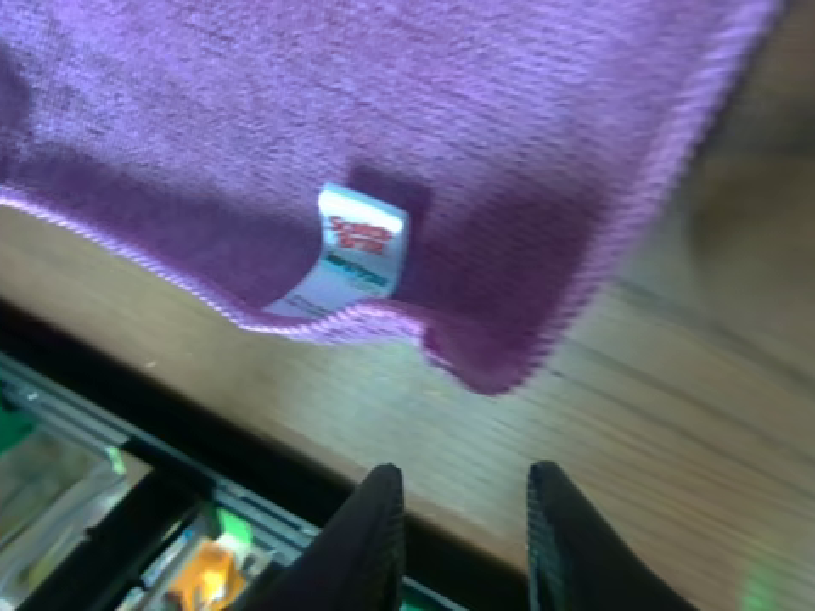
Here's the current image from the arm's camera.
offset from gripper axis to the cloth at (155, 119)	7 centimeters to the left and 6 centimeters up
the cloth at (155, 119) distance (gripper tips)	12 centimeters
